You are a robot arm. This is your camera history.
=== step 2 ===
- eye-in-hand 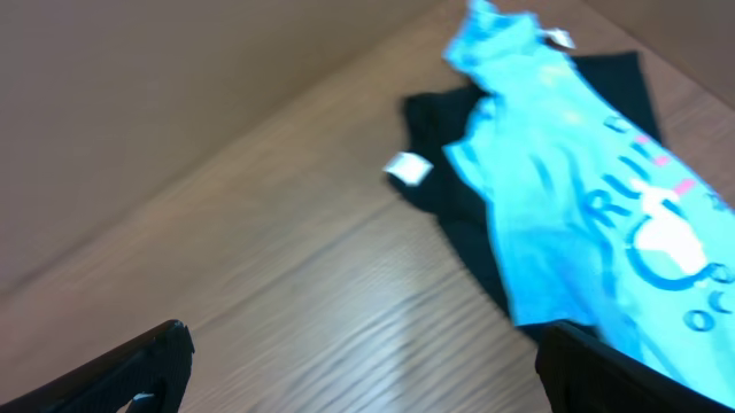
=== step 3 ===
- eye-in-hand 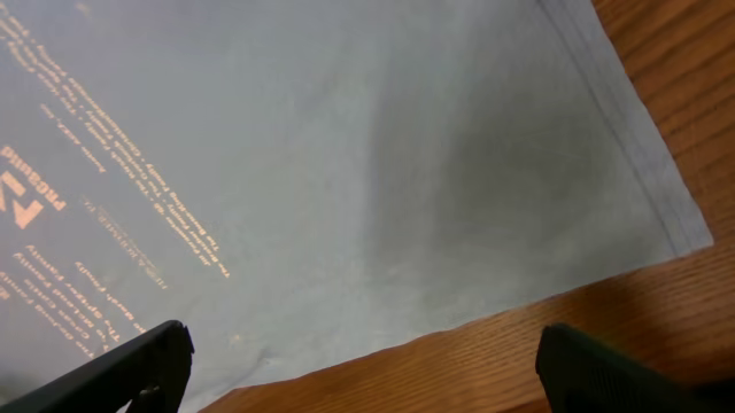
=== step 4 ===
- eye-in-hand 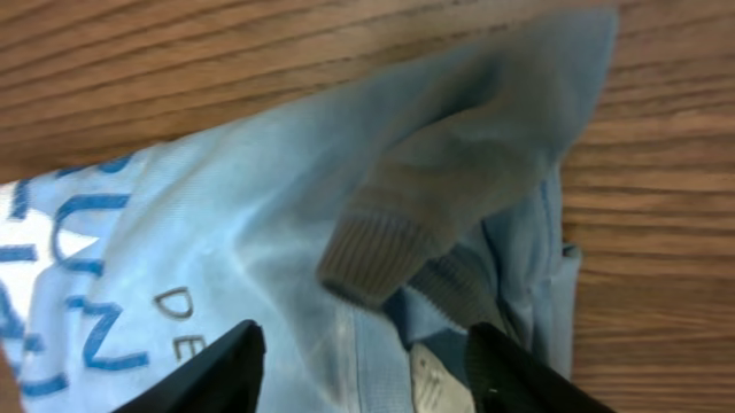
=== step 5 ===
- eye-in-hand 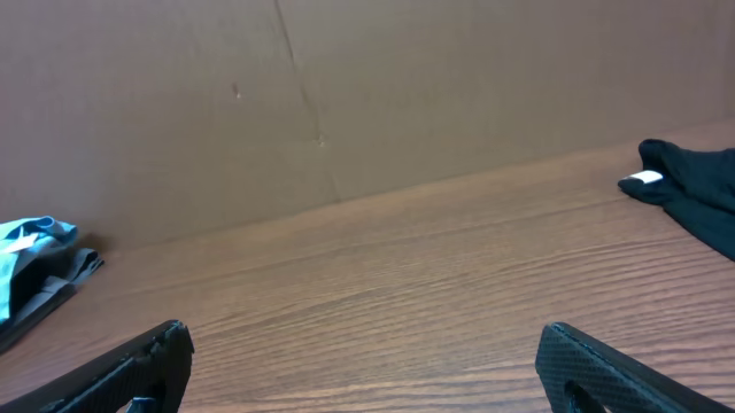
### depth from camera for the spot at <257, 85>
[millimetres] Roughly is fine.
Approximately 566 millimeters.

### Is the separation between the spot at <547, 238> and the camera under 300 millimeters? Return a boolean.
False

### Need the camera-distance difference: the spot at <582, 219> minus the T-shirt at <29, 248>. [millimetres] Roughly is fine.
Approximately -127 millimeters.

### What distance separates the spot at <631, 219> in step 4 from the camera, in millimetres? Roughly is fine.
Approximately 118 millimeters.

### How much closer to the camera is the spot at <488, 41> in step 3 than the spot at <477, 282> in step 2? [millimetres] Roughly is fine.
152 millimeters.

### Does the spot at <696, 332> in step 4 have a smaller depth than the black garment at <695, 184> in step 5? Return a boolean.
True

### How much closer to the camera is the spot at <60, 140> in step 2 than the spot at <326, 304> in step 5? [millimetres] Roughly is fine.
107 millimeters.

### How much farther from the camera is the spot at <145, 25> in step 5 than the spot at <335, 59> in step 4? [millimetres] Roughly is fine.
412 millimeters.

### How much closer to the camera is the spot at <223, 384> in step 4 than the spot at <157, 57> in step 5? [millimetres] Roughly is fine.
481 millimeters.

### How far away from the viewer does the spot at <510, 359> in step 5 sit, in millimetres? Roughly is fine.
Approximately 290 millimeters.

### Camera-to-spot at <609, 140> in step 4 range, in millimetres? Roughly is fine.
Approximately 111 millimeters.

